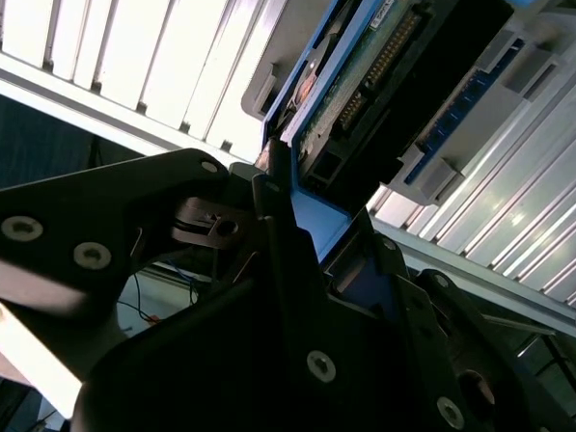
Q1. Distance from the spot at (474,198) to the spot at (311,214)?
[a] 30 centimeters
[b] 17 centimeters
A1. a

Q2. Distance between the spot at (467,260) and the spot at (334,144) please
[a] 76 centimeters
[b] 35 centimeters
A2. b

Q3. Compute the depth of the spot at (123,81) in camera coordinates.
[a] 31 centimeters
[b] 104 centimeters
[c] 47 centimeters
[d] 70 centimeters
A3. a

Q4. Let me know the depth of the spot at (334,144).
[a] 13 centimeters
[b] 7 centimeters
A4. a

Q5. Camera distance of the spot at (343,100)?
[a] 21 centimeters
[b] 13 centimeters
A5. b

